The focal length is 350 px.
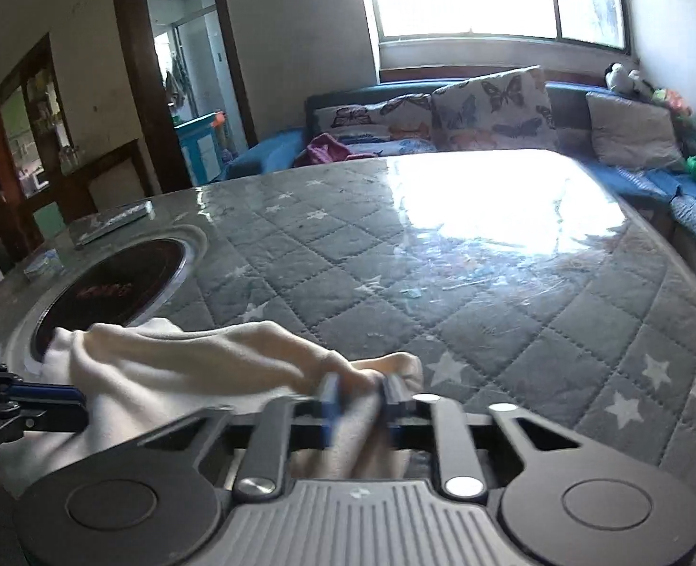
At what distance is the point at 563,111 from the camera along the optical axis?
1486mm

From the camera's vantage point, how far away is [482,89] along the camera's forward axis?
1482 mm

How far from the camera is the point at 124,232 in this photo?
52.0 centimetres

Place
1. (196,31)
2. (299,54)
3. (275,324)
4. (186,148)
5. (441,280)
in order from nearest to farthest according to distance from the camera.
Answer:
1. (275,324)
2. (441,280)
3. (299,54)
4. (186,148)
5. (196,31)

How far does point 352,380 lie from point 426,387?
1.87 inches

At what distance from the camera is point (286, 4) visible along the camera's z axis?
1527mm

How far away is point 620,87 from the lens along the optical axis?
1.366m

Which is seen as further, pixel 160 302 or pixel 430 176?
pixel 430 176

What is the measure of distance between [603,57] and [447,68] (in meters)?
1.358

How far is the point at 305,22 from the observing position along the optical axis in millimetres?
1593

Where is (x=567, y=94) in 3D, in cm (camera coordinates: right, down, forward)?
(117.2, -104.1, 144.0)

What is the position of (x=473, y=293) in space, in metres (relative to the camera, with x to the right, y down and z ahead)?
(0.085, 0.007, 0.231)

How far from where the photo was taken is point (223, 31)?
5.406 ft

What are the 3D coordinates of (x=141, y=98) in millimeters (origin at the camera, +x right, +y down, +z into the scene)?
(-1460, -1309, 1931)

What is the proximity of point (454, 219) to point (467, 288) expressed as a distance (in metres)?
0.114

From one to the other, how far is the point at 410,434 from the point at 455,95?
5.956ft

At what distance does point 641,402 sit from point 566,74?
2.573 meters

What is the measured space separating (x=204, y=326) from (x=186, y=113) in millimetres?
4109

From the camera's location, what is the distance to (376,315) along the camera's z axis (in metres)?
0.231

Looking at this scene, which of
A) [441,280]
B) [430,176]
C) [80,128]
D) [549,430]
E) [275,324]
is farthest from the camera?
[80,128]

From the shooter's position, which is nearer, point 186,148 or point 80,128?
point 80,128

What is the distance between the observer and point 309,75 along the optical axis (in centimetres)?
177.1

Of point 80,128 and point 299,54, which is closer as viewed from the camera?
point 299,54
